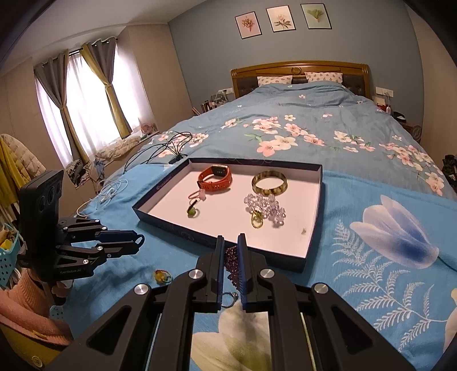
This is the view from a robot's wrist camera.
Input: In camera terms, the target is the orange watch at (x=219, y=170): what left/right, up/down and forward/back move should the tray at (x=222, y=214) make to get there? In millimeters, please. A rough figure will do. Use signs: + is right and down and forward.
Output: [-9, -80, 79]
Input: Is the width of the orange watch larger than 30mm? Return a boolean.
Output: true
